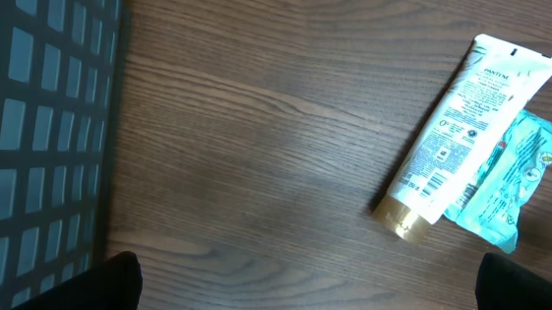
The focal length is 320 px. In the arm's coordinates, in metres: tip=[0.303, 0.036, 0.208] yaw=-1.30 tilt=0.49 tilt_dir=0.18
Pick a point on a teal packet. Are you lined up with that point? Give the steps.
Teal packet: pixel (534, 145)
Spot straight below the gripper: (291, 199)
Error right in the image ≈ 0.216 m
Error up in the image ≈ 0.052 m
Image right, in the arm's axes = (cos(yaw), sin(yaw)) = (cos(-1.30), sin(-1.30)) = (0.267, -0.964)
Image up, in the arm's axes = (-sin(yaw), cos(yaw)) = (0.964, 0.267)
Move = error right × image right + error up × image up = 0.216 × (0.267, -0.964) + 0.052 × (0.964, 0.267) = (0.108, -0.194) m
Target = tip + move = (0.303, 0.036) + (0.108, -0.194) = (0.411, -0.158) m
Distance to move = √(0.108² + (-0.194)²) = 0.222 m
Lined up (within 0.02 m)? 0.222 ≥ 0.02, so no
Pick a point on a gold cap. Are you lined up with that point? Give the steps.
Gold cap: pixel (393, 214)
Spot straight below the gripper: (291, 199)
Error right in the image ≈ 0.089 m
Error up in the image ≈ -0.009 m
Image right, in the arm's axes = (cos(yaw), sin(yaw)) = (cos(-1.30), sin(-1.30)) = (0.267, -0.964)
Image up, in the arm's axes = (-sin(yaw), cos(yaw)) = (0.964, 0.267)
Move = error right × image right + error up × image up = 0.089 × (0.267, -0.964) + (-0.009) × (0.964, 0.267) = (0.015, -0.088) m
Target = tip + move = (0.303, 0.036) + (0.015, -0.088) = (0.318, -0.052) m
Distance to move = √(0.015² + (-0.088)²) = 0.089 m
Lined up (within 0.02 m)? 0.089 ≥ 0.02, so no
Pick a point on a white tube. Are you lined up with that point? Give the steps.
White tube: pixel (506, 71)
Spot straight below the gripper: (291, 199)
Error right in the image ≈ 0.195 m
Error up in the image ≈ 0.119 m
Image right, in the arm's axes = (cos(yaw), sin(yaw)) = (cos(-1.30), sin(-1.30)) = (0.267, -0.964)
Image up, in the arm's axes = (-sin(yaw), cos(yaw)) = (0.964, 0.267)
Move = error right × image right + error up × image up = 0.195 × (0.267, -0.964) + 0.119 × (0.964, 0.267) = (0.167, -0.156) m
Target = tip + move = (0.303, 0.036) + (0.167, -0.156) = (0.470, -0.120) m
Distance to move = √(0.167² + (-0.156)²) = 0.229 m
Lined up (within 0.02 m)? 0.229 ≥ 0.02, so no
